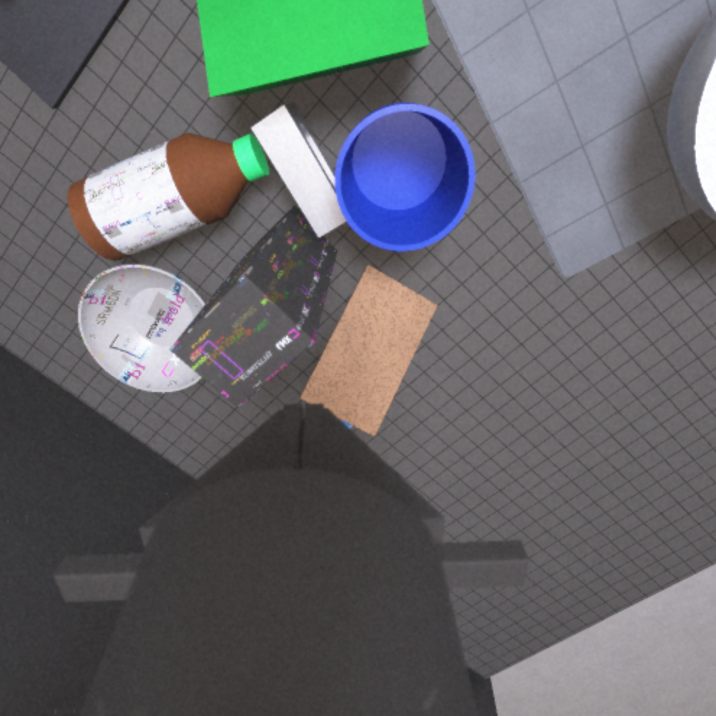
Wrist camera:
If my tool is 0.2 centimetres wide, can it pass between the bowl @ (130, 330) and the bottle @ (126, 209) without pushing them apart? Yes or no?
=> yes
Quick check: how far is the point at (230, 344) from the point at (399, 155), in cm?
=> 21.3
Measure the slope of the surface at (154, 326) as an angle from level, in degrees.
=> 0
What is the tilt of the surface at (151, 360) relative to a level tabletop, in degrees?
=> 40
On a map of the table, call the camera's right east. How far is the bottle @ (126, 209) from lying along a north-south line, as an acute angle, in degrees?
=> 66
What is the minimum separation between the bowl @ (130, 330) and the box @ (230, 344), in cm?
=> 3.8
